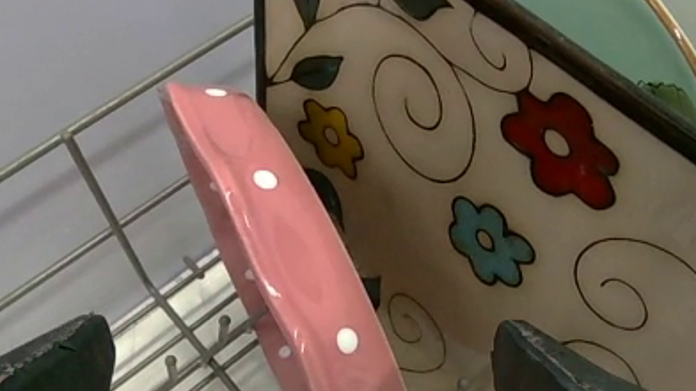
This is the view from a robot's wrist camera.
Would you say the pink dotted plate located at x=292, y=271 is less than 6 centimeters from the gripper's fingertips? Return a boolean.
Answer: true
